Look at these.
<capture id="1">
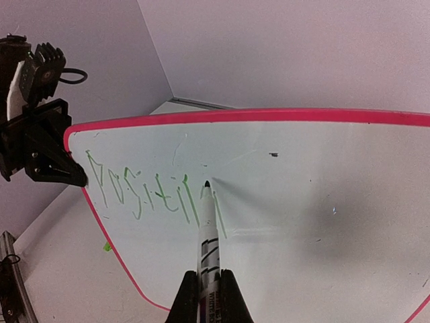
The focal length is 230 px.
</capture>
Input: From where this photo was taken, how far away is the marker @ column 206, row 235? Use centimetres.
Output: Around 10.9 cm.
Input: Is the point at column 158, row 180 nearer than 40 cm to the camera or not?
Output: Yes.
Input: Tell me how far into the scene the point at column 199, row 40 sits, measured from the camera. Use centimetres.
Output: Around 60.8 cm.
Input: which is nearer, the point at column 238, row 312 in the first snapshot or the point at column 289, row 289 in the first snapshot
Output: The point at column 238, row 312 in the first snapshot.
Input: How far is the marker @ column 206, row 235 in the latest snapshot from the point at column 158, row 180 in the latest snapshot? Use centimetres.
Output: Around 7.2 cm.
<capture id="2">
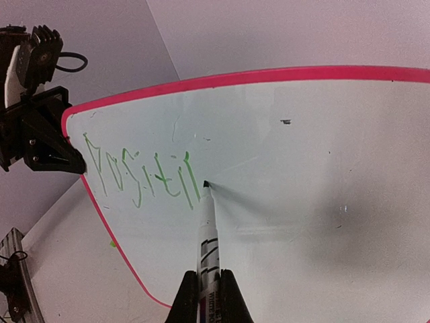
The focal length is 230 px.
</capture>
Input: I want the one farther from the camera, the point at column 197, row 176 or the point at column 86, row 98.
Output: The point at column 86, row 98.
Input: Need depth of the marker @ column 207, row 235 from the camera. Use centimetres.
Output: Around 10.8 cm.
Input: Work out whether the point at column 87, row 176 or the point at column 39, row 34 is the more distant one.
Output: The point at column 87, row 176.
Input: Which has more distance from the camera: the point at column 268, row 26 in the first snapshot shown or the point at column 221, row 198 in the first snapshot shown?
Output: The point at column 268, row 26 in the first snapshot shown.
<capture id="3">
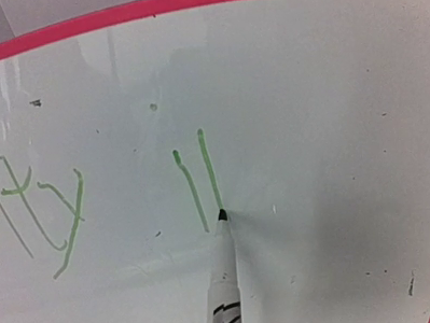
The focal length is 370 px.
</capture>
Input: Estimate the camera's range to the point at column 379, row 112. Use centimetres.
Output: Around 11.7 cm.
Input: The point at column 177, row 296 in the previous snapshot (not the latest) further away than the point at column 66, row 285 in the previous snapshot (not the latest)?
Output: No.
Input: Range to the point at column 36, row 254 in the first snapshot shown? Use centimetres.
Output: Around 44.3 cm.
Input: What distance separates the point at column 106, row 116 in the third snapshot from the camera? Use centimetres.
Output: Around 12.5 cm.
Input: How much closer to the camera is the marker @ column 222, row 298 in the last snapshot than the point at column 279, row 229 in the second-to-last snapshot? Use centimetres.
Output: 3.1 cm.
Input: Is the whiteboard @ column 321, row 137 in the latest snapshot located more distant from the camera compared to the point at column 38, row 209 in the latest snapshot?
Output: No.
